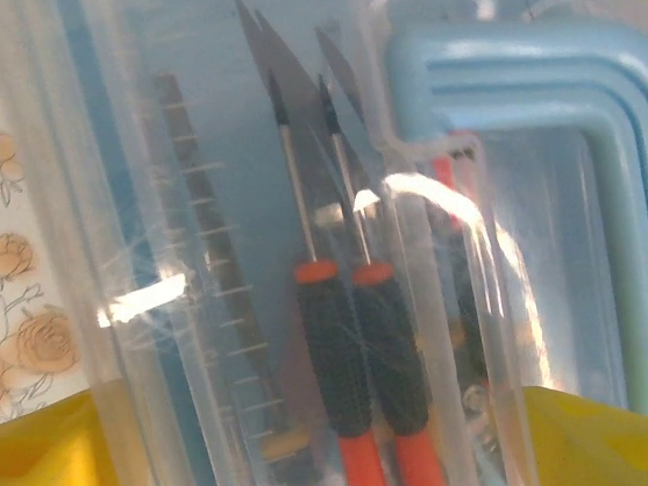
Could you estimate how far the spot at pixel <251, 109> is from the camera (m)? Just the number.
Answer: 0.132
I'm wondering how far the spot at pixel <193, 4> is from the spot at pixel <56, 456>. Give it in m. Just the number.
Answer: 0.122
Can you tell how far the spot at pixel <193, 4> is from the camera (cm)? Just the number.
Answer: 13.3
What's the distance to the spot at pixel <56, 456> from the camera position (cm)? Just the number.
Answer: 6.6
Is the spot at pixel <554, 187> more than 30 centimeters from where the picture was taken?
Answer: Nope
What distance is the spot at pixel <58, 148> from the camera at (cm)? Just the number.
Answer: 18.5
